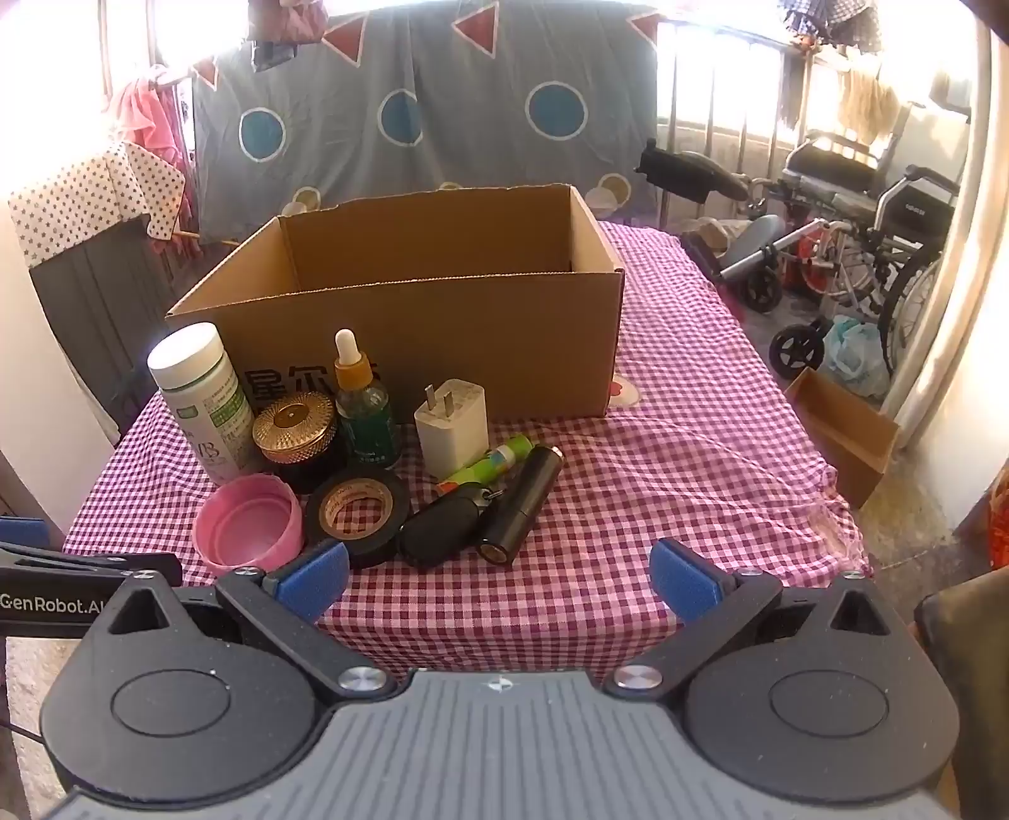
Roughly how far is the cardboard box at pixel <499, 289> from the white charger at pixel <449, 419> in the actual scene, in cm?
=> 7.5 centimeters
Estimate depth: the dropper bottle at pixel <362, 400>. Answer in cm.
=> 25.1 centimeters
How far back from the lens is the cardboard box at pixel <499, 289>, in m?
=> 0.245 meters
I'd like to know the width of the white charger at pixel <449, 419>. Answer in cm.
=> 4.1 centimeters
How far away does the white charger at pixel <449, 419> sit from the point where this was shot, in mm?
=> 251 millimeters
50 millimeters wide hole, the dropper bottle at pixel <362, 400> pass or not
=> yes
